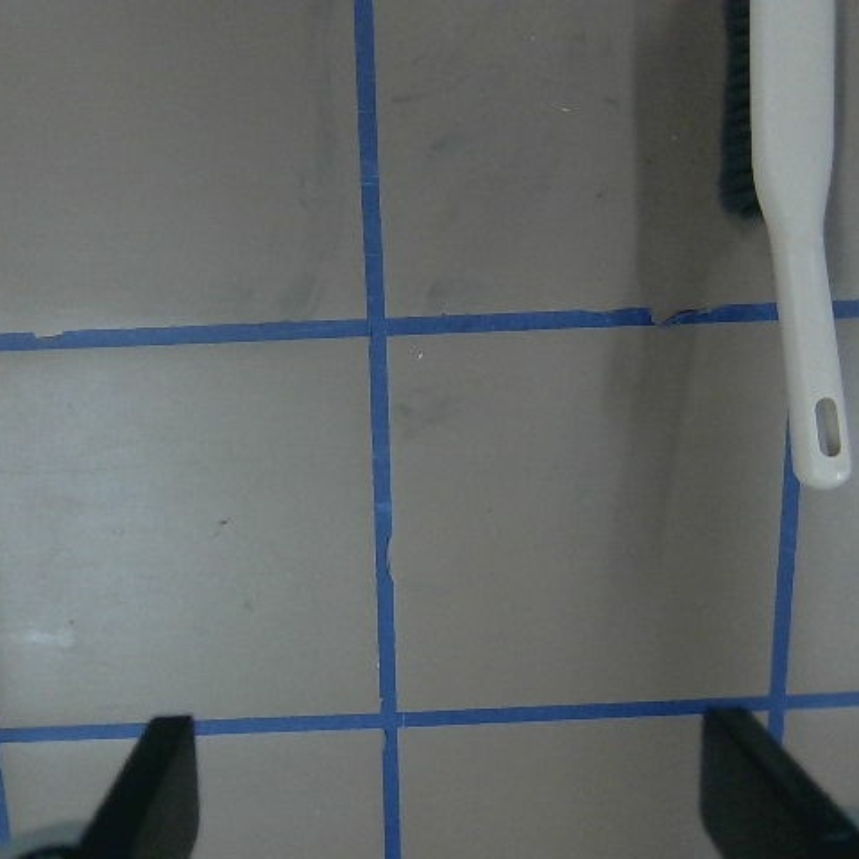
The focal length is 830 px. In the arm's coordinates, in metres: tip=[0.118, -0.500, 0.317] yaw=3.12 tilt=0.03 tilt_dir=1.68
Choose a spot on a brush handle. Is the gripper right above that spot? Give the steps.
Brush handle: pixel (791, 31)
Spot straight below the gripper: (403, 460)
Gap right in the image ≈ 0.185 m
Gap up in the image ≈ 0.212 m
Image right, in the arm's axes = (cos(yaw), sin(yaw)) = (cos(3.12), sin(3.12)) = (-1.000, 0.022)
Image up, in the arm's axes = (-sin(yaw), cos(yaw)) = (-0.022, -1.000)
Move = gap right * image right + gap up * image up = 0.185 * (-1.000, 0.022) + 0.212 * (-0.022, -1.000) = (-0.190, -0.208) m
Goal = tip + move = (0.118, -0.500) + (-0.190, -0.208) = (-0.072, -0.708) m
Distance to move = sqrt((-0.190)^2 + (-0.208)^2) = 0.282 m
Lined up (within 0.02 m)? 0.282 >= 0.02, so no
